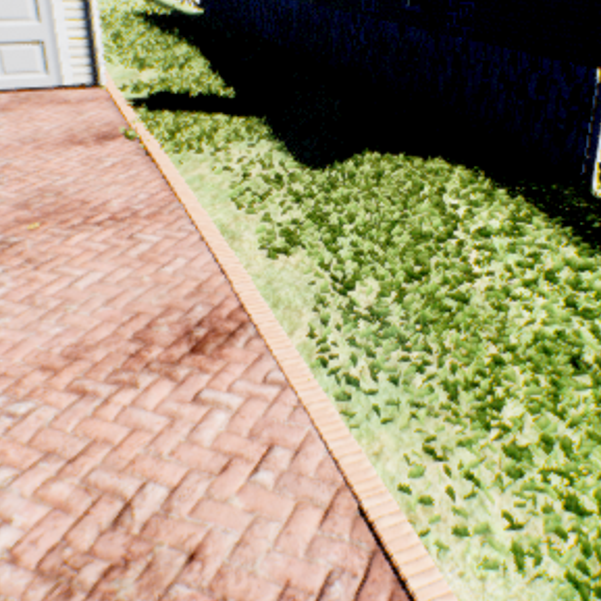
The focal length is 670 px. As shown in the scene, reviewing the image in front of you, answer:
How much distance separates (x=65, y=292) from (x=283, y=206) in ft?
8.10

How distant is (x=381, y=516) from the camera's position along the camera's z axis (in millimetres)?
3679

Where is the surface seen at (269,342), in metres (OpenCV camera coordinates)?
(-0.22, 0.28, 5.05)

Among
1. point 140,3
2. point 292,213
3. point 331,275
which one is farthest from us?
point 140,3

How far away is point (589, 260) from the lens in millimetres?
5965

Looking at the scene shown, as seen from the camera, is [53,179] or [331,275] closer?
[331,275]

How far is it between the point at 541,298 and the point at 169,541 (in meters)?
3.57

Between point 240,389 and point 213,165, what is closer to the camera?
point 240,389

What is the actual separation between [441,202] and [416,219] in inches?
15.7

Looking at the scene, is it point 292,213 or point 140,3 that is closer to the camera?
point 292,213

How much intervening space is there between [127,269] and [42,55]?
7.93 metres

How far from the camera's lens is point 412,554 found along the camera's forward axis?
3.50m

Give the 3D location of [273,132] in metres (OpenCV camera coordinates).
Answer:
(-0.38, -2.54, 9.67)

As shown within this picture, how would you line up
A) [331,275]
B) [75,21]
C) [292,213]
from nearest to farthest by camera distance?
1. [331,275]
2. [292,213]
3. [75,21]

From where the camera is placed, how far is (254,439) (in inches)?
167

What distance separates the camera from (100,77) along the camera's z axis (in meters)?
12.3

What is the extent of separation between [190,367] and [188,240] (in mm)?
2068

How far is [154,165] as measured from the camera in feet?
28.0

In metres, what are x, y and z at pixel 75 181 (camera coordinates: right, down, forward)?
(-2.66, -1.46, 8.00)

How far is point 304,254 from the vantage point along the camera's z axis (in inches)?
246

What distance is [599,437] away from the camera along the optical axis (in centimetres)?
421

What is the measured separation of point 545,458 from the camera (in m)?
4.18

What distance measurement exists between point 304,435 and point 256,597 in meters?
1.08
